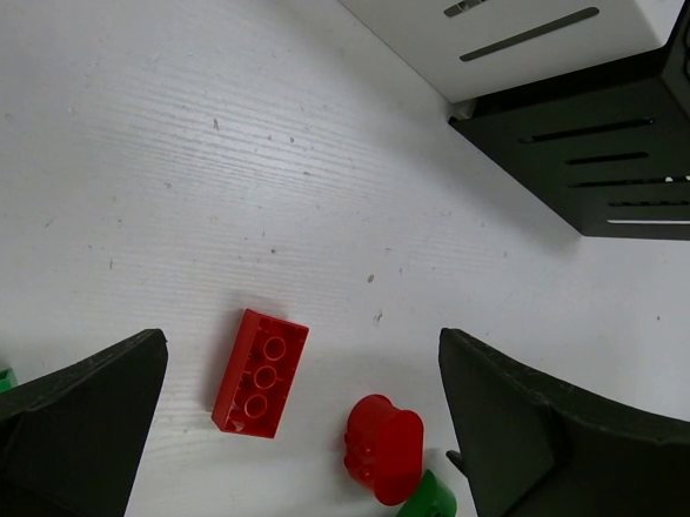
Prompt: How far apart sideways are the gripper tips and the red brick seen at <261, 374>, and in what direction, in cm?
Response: 2.4 cm to the left.

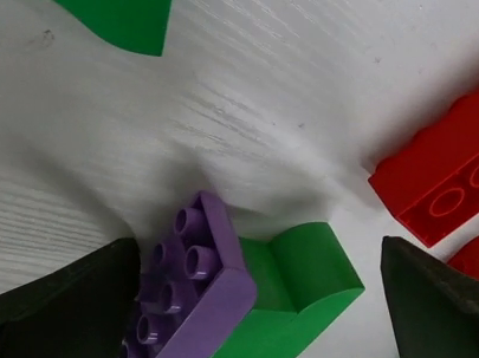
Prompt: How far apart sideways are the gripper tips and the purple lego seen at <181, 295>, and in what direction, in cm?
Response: 2.0 cm to the left.

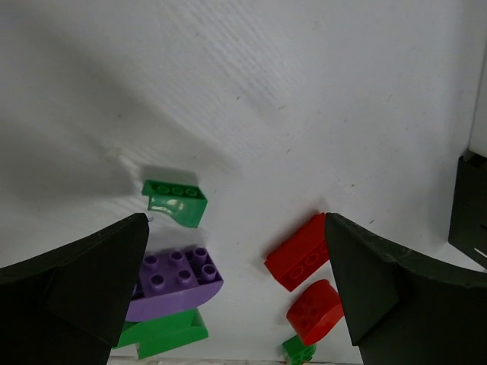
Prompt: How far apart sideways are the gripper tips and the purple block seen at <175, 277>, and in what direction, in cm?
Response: 3.6 cm to the left.

